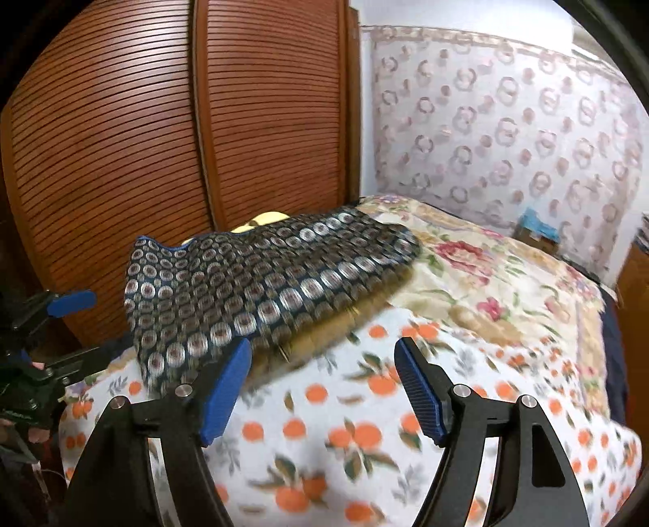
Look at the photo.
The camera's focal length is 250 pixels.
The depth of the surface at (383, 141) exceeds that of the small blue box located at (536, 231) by sixty-four centimetres.
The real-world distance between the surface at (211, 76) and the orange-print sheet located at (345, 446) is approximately eighty-seven centimetres.
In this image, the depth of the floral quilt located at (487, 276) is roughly seventy centimetres.
